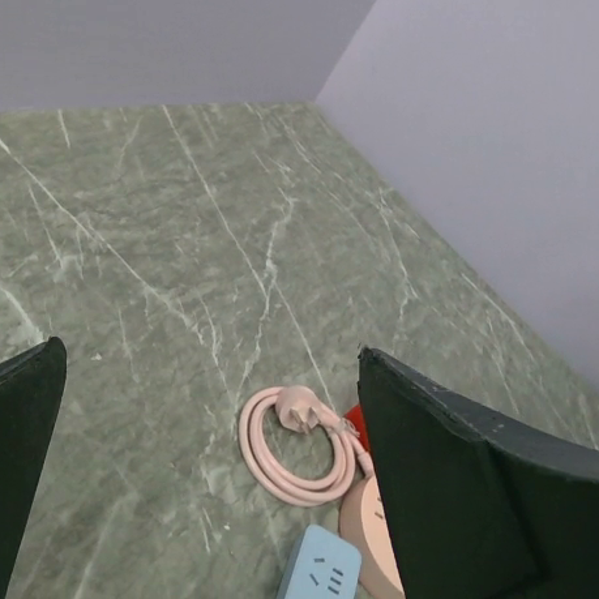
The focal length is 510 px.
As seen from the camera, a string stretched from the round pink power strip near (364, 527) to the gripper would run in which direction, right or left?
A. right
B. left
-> B
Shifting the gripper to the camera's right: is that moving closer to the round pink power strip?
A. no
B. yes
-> B
